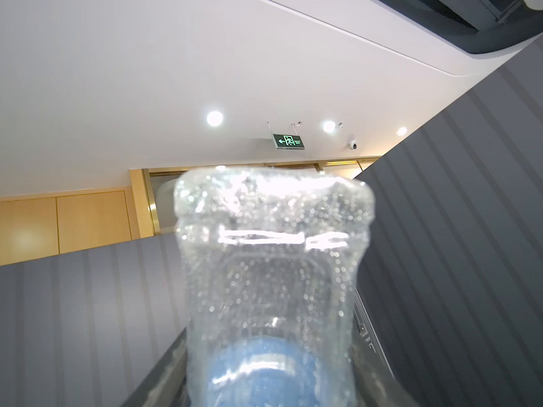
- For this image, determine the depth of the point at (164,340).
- 0.547 metres.
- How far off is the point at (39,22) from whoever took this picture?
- 0.949 metres.
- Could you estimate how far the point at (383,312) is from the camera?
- 0.770 metres.
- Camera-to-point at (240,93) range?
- 1.655 metres.
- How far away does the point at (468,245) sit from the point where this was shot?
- 0.554 metres.
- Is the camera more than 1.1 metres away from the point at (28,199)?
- Yes.
